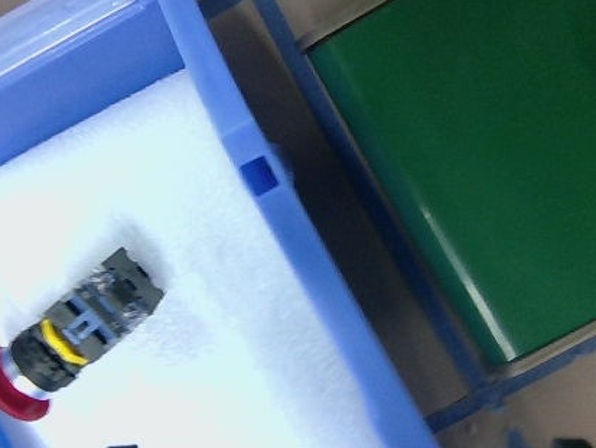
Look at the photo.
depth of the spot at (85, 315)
27.1 cm, roughly.
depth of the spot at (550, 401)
34.6 cm, roughly.
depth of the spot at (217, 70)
20.9 cm, roughly.
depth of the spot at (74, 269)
30.6 cm, roughly.
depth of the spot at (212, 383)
31.1 cm, roughly.
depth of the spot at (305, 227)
19.6 cm, roughly.
